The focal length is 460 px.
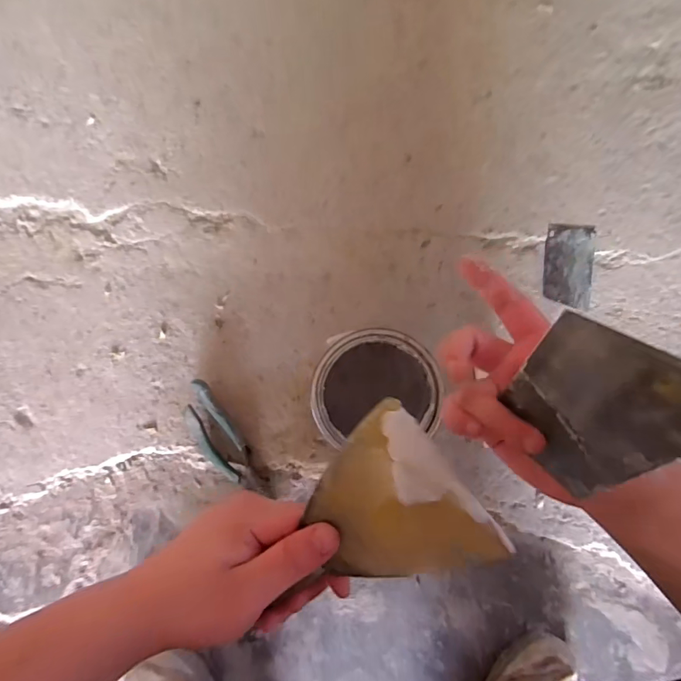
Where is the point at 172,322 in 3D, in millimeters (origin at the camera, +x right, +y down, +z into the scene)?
(-251, -27, 694)

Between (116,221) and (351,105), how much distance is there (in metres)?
0.404

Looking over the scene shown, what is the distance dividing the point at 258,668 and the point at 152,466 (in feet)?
1.069

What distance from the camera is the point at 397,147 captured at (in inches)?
28.00

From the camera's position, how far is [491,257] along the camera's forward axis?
27.66 inches

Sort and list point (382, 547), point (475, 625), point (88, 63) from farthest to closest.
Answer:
point (88, 63)
point (475, 625)
point (382, 547)

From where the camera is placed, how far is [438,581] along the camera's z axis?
670mm

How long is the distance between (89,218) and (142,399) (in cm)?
28.9

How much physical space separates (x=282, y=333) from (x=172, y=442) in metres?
0.225

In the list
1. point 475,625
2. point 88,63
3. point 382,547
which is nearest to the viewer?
point 382,547

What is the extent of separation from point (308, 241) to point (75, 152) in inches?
15.04

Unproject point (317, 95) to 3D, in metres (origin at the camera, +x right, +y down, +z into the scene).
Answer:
(-0.036, -0.384, 0.736)

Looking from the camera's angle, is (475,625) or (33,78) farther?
(33,78)

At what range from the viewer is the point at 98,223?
0.709 metres

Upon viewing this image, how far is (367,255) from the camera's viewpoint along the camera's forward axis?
703 mm

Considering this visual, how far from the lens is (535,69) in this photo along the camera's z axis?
71.9 cm

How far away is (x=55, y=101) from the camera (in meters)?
0.728

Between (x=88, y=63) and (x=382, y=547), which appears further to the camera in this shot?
(x=88, y=63)

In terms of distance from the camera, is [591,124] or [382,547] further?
[591,124]

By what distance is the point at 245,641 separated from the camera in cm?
65.6

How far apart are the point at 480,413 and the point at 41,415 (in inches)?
26.17

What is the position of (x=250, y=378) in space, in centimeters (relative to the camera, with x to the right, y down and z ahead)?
(-13.4, 5.6, 68.9)

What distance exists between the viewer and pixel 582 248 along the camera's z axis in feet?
2.286
